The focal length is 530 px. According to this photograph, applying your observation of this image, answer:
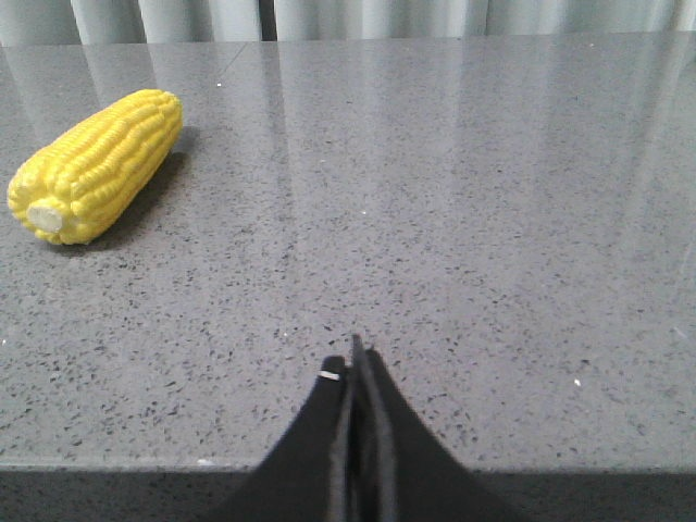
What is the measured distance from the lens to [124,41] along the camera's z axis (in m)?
0.730

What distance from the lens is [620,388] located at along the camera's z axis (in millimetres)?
191

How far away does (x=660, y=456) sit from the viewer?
168 millimetres

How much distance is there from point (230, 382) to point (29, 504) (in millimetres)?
72

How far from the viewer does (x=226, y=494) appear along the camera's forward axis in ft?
0.559

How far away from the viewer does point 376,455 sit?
76mm

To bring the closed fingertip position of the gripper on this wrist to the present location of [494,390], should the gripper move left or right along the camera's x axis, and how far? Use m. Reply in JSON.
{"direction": "right", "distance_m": 0.050}

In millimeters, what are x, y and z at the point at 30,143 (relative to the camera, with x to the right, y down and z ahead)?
(-240, -81, 414)

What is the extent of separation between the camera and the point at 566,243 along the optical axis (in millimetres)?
272

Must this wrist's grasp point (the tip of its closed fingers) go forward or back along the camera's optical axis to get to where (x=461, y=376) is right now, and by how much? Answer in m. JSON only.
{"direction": "forward", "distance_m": 0.081}

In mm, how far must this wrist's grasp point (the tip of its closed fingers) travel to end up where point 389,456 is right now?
42

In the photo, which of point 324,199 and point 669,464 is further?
point 324,199

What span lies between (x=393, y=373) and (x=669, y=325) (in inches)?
4.55

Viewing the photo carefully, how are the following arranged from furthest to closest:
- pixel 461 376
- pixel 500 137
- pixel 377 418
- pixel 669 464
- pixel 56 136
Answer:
pixel 56 136 > pixel 500 137 > pixel 461 376 > pixel 669 464 > pixel 377 418

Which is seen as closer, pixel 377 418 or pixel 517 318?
pixel 377 418

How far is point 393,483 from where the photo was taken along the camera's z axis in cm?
6.8

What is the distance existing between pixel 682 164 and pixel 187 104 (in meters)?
0.389

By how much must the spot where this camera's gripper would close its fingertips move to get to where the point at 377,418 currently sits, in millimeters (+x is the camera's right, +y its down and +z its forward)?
(2, -5, -31)

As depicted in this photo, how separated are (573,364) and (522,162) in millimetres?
187

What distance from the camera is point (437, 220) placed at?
0.295 meters

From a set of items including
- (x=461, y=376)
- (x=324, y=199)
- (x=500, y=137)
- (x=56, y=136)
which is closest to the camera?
(x=461, y=376)

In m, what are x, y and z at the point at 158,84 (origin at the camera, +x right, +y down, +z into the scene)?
(-0.188, -0.166, 0.544)

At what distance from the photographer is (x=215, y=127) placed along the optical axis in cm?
43.0

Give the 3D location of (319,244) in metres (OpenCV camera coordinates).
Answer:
(-0.013, -0.002, 0.278)

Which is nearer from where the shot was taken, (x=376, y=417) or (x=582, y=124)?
(x=376, y=417)

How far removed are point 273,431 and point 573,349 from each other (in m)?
0.118

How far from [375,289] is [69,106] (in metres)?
0.389
